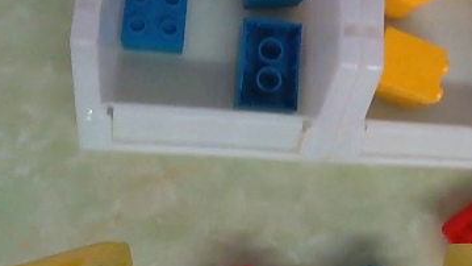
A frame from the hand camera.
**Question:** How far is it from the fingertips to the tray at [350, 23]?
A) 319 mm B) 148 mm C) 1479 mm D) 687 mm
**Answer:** B

